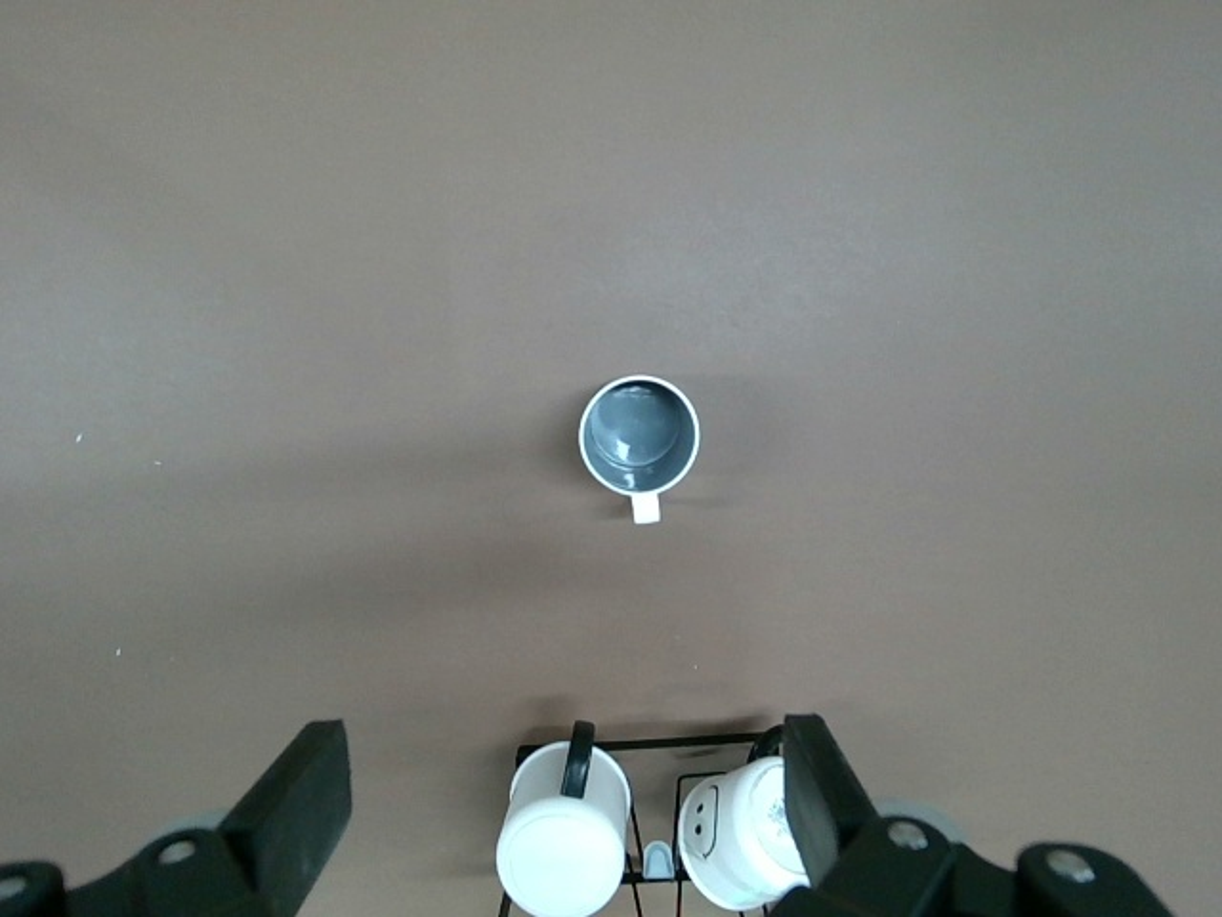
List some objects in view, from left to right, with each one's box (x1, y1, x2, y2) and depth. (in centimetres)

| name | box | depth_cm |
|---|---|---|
| white mug | [496, 722, 630, 917] | 49.6 |
| black wire rack | [498, 728, 779, 917] | 63.5 |
| white mug | [579, 374, 701, 523] | 59.4 |
| white mug | [678, 757, 810, 911] | 49.9 |

